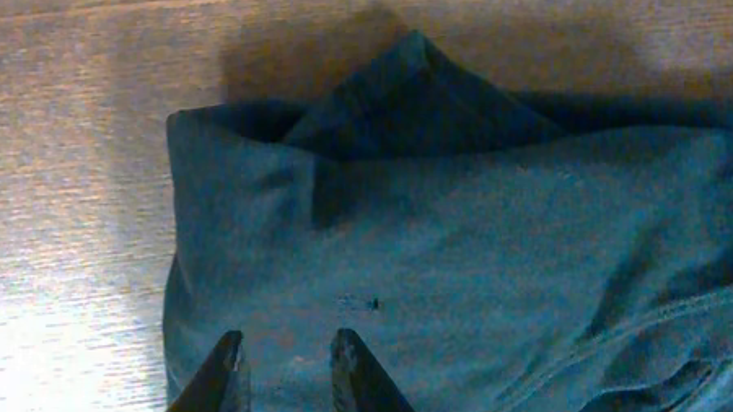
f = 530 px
(1) Compute the depth of the garment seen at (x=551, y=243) in camera coordinates.
Solution: 13.1 centimeters
(2) Does aligning the hand with the garment involve moving right? Reply YES or NO.
Solution: YES
